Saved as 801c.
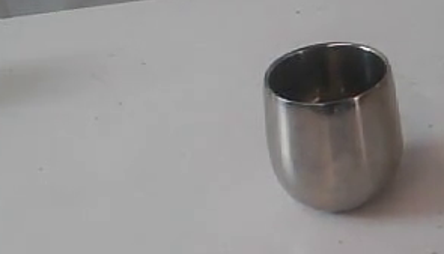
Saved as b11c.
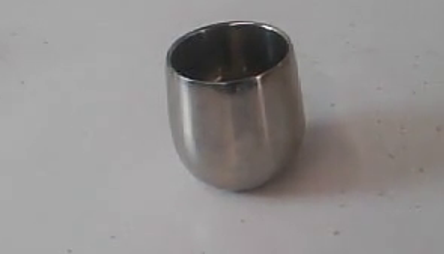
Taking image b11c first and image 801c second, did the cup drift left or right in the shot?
right
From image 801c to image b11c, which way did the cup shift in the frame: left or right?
left
